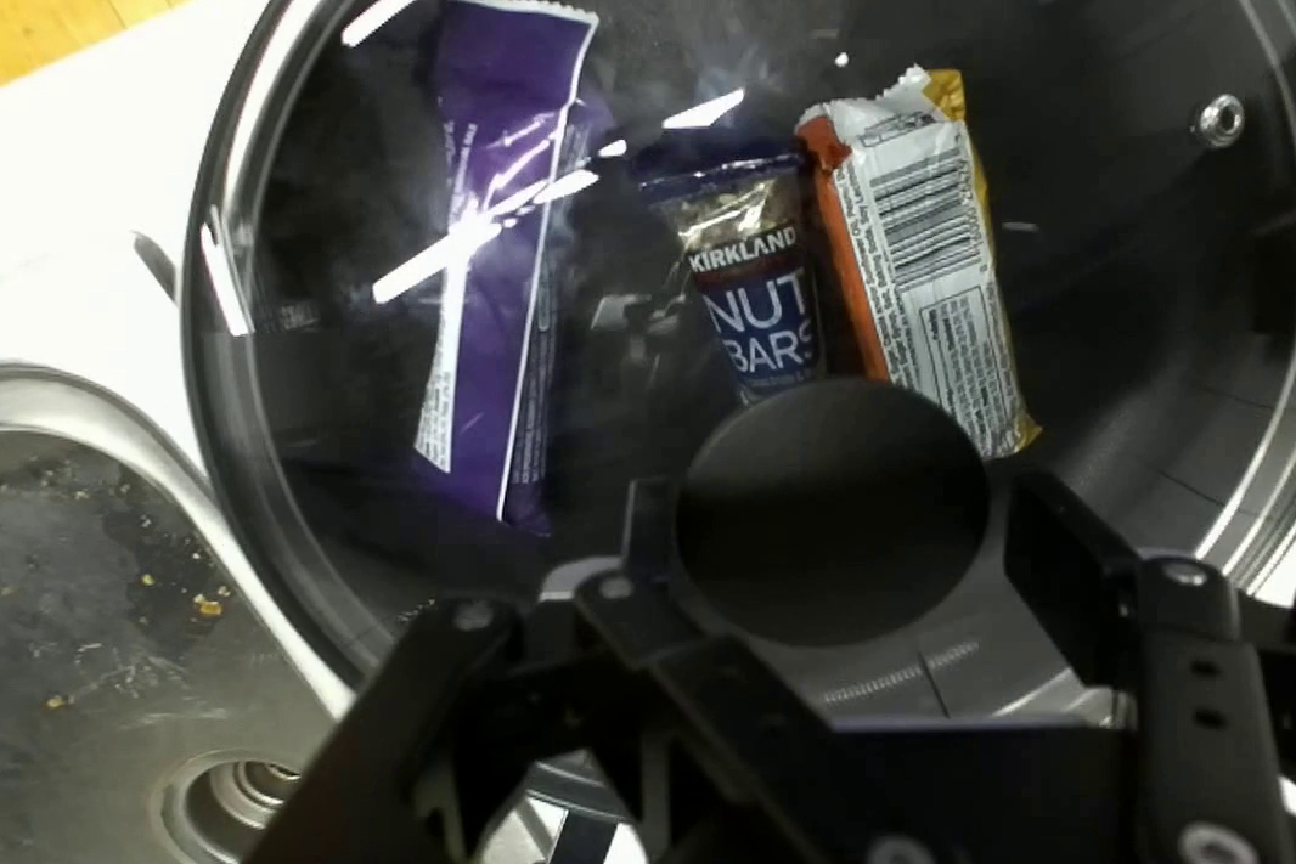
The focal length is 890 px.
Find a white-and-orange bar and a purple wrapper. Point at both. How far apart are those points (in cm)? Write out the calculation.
White-and-orange bar: pixel (920, 244), depth ~ 22.8 cm
Purple wrapper: pixel (495, 267), depth ~ 23.4 cm
Difference across the image ~ 11.0 cm
Depth difference = 23.4 - 22.8 = 0.6 cm
Distance = sqrt(difference across the image**2 + depth difference**2) = sqrt(11.0**2 + 0.6**2) = 11.0 cm
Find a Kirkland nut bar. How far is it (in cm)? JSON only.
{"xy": [750, 292], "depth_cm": 24.0}
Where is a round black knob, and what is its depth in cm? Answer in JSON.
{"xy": [833, 510], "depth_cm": 16.3}
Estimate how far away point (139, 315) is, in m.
0.263
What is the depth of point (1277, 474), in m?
0.238
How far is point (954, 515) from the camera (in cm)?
16.3
